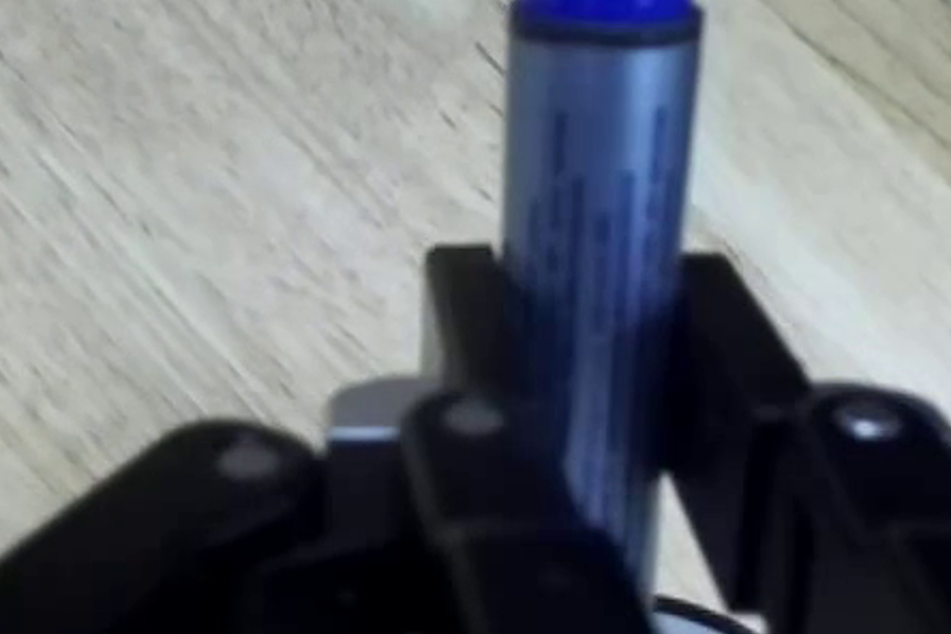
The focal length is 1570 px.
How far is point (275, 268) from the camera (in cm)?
37.6
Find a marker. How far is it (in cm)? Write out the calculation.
Position in the image: (602, 138)
Edges: (504, 261), (677, 276)
Apparent size = √((677 − 504)² + (276 − 261)²) = 174 px
Real size ≈ 1.7 cm
Distance from the camera = focal length × real size ÷ apparent size = 1570 × 1.7 ÷ 174 = 15.3 cm
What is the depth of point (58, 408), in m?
0.366
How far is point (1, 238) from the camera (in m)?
0.375
